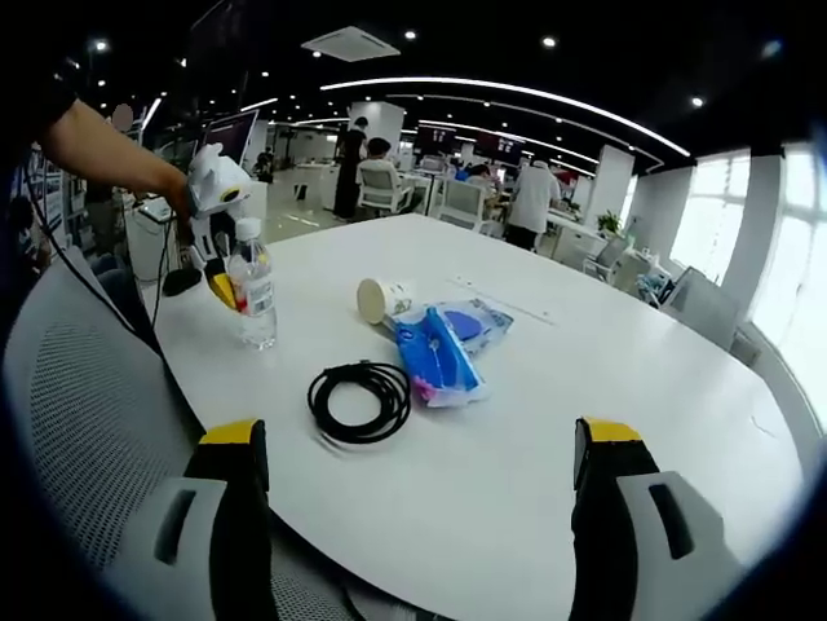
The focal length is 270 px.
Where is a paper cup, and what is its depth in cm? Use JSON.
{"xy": [379, 300], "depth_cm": 41.7}
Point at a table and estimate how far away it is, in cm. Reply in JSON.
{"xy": [620, 390], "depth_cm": 38.1}
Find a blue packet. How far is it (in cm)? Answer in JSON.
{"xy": [436, 352], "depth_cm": 35.3}
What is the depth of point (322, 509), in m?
0.177
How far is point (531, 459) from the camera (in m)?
0.256
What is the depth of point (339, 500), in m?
0.190
